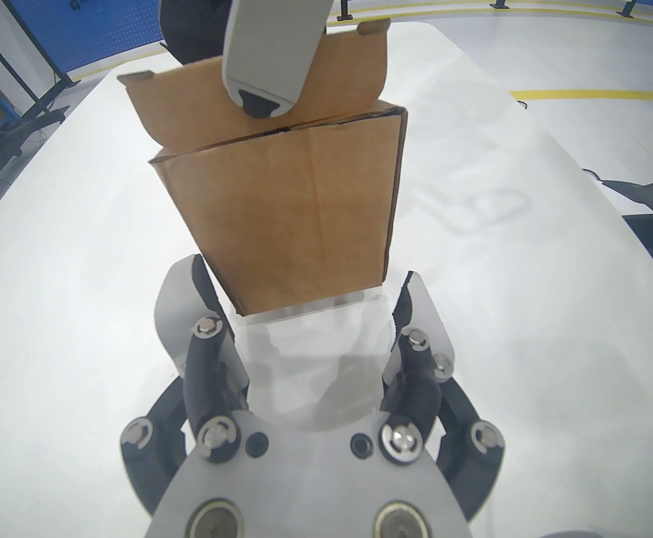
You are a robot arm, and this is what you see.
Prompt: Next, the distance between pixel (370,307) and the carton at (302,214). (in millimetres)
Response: 77 mm

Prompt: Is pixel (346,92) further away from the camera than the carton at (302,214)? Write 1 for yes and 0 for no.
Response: 0

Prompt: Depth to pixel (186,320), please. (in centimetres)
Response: 8.4 cm

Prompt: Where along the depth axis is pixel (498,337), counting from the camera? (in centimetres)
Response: 13.3 cm

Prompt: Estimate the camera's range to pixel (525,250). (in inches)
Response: 6.3 in

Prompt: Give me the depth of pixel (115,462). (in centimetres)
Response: 11.6 cm

